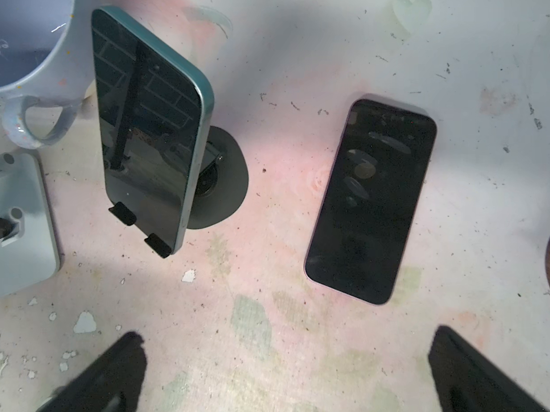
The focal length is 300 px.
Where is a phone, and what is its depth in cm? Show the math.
Position in the image: (366, 217)
Edge pixels: (344, 292), (396, 108)
Apparent span = √((396 − 344)² + (292 − 108)²) = 191 px
Physical span ≈ 14.4 cm
Distance = focal length × physical span / apparent span = 300 × 14.4 / 191 = 22.6 cm
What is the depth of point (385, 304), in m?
0.24
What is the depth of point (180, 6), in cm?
29.0
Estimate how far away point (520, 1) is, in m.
0.26
